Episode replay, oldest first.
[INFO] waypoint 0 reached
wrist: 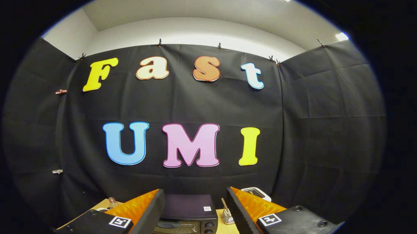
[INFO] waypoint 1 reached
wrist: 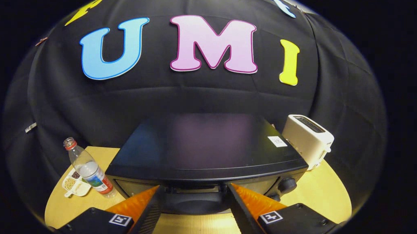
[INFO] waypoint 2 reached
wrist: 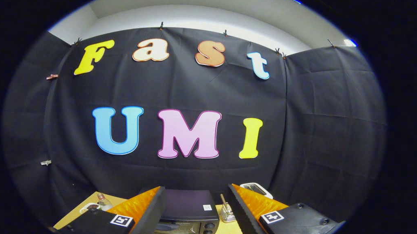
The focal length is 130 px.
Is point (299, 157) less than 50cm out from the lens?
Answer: nope
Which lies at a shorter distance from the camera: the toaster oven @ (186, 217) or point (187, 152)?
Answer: the toaster oven @ (186, 217)
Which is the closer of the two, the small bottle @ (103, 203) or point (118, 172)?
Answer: the small bottle @ (103, 203)
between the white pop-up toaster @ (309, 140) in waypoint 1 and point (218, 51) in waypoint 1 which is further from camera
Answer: point (218, 51) in waypoint 1
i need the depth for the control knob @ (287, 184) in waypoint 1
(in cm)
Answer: 16.6cm
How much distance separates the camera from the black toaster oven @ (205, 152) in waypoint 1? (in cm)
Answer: 19.0cm
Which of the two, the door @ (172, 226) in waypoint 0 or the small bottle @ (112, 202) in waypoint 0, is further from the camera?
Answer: the small bottle
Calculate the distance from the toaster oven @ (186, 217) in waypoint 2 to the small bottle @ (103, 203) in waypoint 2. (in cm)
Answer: 35.5cm
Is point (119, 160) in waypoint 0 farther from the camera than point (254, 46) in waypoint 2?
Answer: nope
